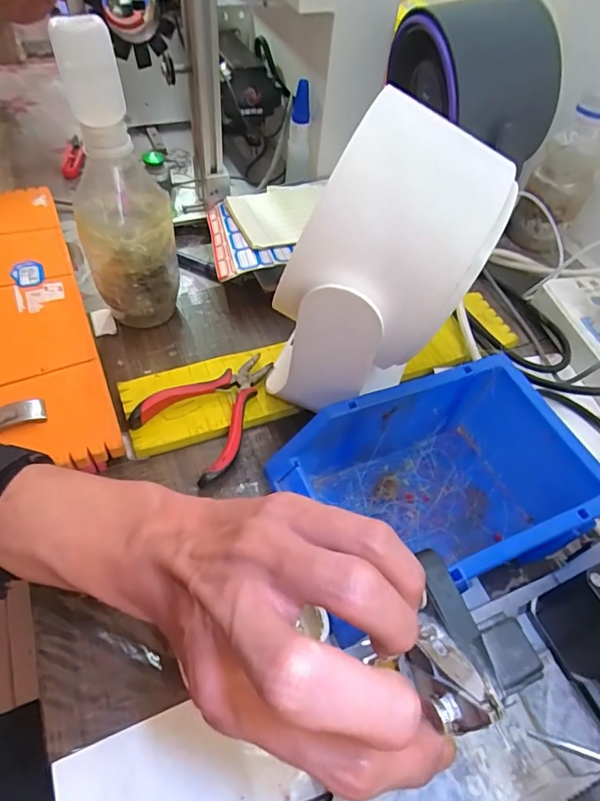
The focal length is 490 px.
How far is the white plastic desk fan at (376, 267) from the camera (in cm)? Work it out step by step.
Edge pixels: (460, 128), (306, 409)
Physical span: about 20.2 cm
Apparent span = sqrt((460 - 306)^2 + (409 - 128)^2) = 320 px
Distance = focal length * physical span / apparent span = 490 * 20.2 / 320 = 30.9 cm
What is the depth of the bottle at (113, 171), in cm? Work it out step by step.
Edge pixels: (97, 15), (142, 329)
Physical span: about 24.5 cm
Apparent span = sqrt((142 - 97)^2 + (329 - 15)^2) = 317 px
Distance = focal length * physical span / apparent span = 490 * 24.5 / 317 = 37.9 cm
